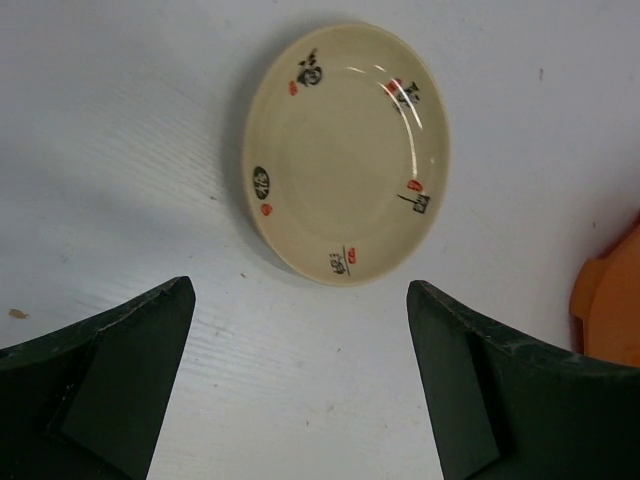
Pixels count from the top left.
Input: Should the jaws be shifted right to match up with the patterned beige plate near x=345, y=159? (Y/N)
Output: Y.
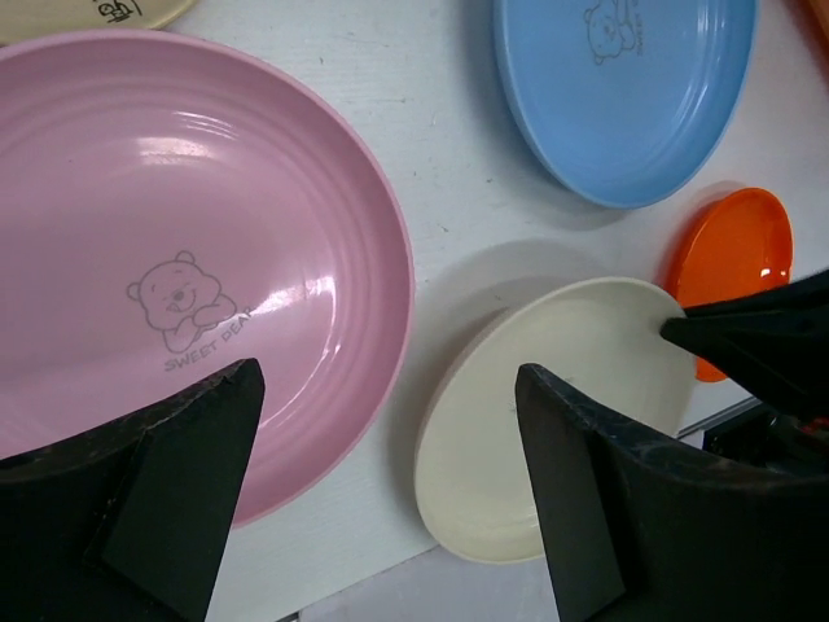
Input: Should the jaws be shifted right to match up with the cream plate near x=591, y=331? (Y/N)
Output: Y.
